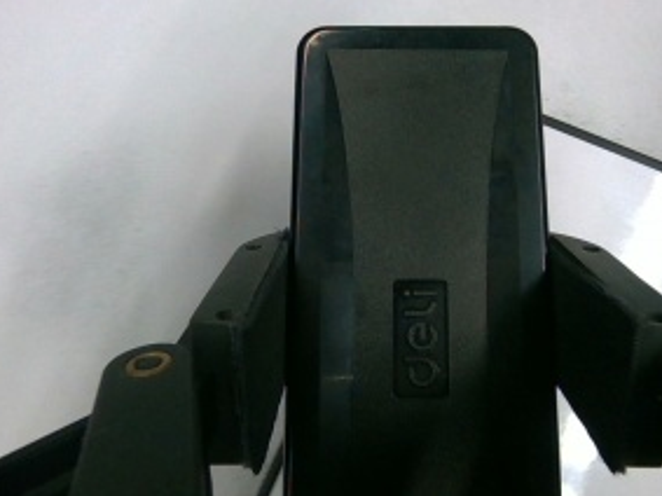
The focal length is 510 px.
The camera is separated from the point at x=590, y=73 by 17.0 cm.
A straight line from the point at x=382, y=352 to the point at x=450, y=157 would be 3.4 cm long.
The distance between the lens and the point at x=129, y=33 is 18.8 cm.
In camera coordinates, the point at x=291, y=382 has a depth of 8.4 cm.
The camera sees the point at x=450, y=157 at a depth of 8.5 cm.
